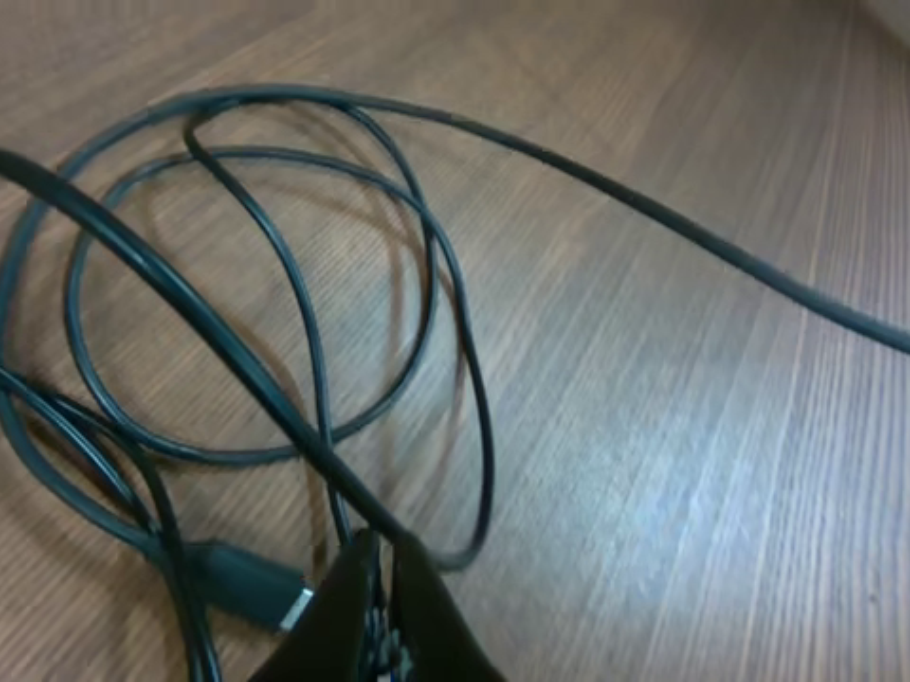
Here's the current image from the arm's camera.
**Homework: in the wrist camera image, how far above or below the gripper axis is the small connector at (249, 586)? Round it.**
4 cm down

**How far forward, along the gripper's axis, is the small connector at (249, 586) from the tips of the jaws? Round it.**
approx. 3 cm

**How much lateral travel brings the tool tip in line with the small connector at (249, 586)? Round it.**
3 cm to the left

